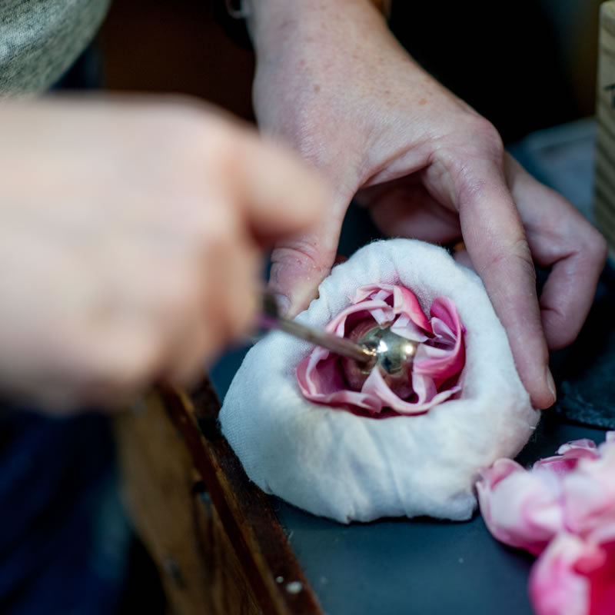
Can you tell if the spot at x=232, y=152 is closer to the camera than the spot at x=426, y=377? Answer yes or no.

Yes.

What's the depth to the loose pink petal at x=520, y=505 (cm)? Answer in a sentence.

It's 32.9cm away.

what is distance of the spot at x=553, y=239 to the camera
Measure in cm. Tell me briefly.

Approximately 43.0cm.

How far is the pink silk flower at x=404, y=324 from where the picture was taken (cm)? Tell me briefly.

Close to 37.3cm.

Guess how far the padded work pillow at x=393, y=444 is from the lens. Measure in cm. Answer in a sentence.

It's about 34.5cm away.

Are the camera and the antique tool at x=353, y=348 separated by more than 27cm? Answer yes or no.

Yes.

Where along the depth axis is the spot at x=265, y=400, counting from the camera (cm)? Tell me briefly.

Around 36.3cm.

